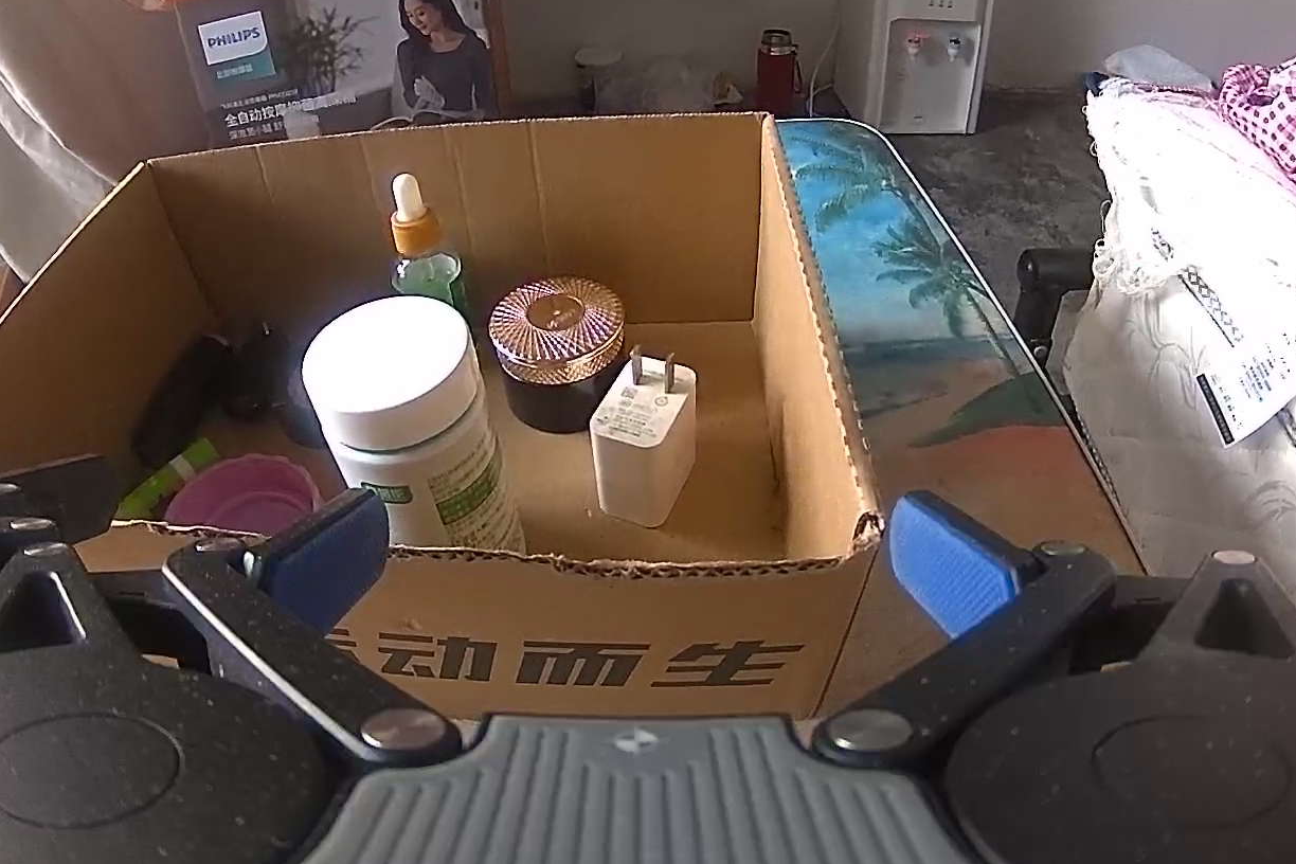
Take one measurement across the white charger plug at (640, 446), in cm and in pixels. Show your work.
True span ≈ 6.4 cm
Edge pixels: (621, 519), (664, 360)
Span in the image = √((664 − 621)² + (519 − 360)²) = 165 px
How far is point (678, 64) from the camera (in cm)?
169.0
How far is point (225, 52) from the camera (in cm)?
96.8
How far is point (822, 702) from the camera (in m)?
0.241
